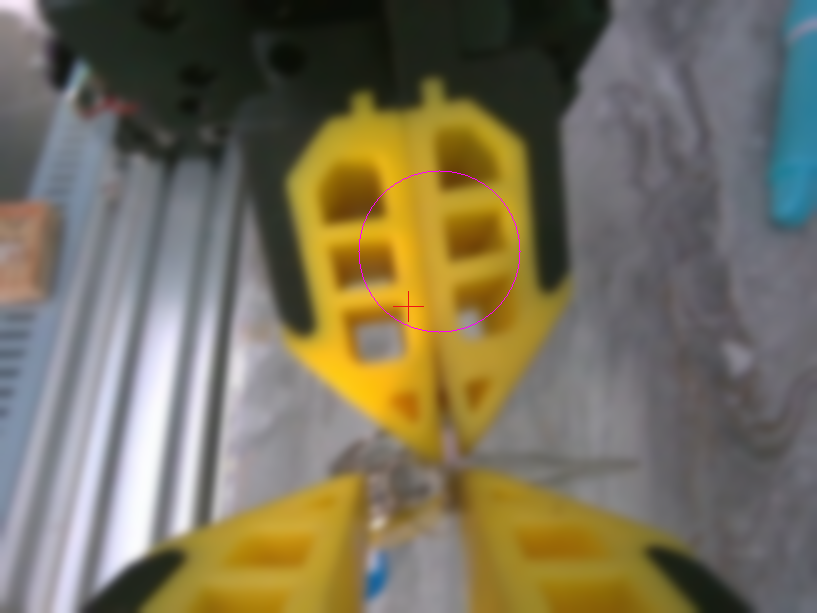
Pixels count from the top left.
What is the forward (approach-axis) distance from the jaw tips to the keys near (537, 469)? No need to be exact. The gripper's remaining advance to be level with the keys near (537, 469) is 13 cm.
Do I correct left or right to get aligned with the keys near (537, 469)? Aligning the TCP with the keys near (537, 469) requires a shift to the right.
